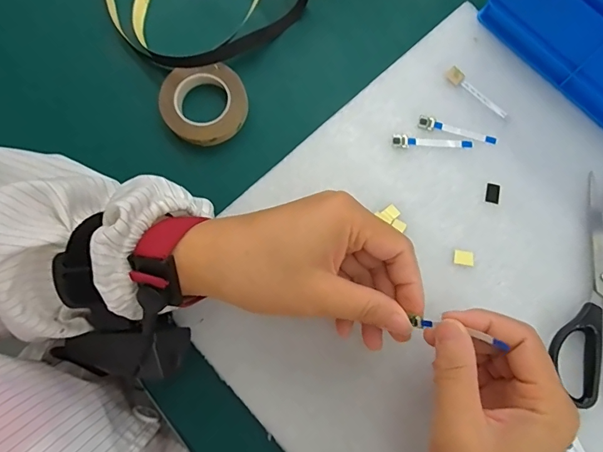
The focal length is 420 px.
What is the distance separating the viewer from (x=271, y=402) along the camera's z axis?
0.941 ft

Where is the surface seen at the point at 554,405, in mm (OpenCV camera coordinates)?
(127, 90, 199)

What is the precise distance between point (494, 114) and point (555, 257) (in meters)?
0.117

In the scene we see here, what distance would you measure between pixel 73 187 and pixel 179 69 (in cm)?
11.9

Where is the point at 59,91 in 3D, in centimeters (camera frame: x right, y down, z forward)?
(-31.2, -17.6, 59.3)

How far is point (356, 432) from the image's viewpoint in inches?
10.96

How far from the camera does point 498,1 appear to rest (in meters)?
0.304

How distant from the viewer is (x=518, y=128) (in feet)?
1.008

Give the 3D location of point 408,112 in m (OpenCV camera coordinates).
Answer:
(0.081, -0.086, 0.313)

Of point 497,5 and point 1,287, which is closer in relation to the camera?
point 1,287

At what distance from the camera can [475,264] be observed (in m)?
0.288

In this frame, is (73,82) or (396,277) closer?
(396,277)

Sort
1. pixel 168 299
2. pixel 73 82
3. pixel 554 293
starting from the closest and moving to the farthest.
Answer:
pixel 168 299 < pixel 554 293 < pixel 73 82

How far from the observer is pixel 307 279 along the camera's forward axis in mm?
223

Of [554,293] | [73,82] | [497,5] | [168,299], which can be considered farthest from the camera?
[73,82]

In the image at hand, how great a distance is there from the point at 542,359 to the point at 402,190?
145mm

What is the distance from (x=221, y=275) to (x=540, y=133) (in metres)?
0.255

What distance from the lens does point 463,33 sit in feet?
1.064

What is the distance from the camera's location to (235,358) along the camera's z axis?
293mm

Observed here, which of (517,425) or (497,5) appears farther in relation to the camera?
(497,5)

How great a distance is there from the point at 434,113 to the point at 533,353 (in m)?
0.184

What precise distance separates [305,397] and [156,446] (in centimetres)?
10.9

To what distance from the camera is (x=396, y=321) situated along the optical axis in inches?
9.19
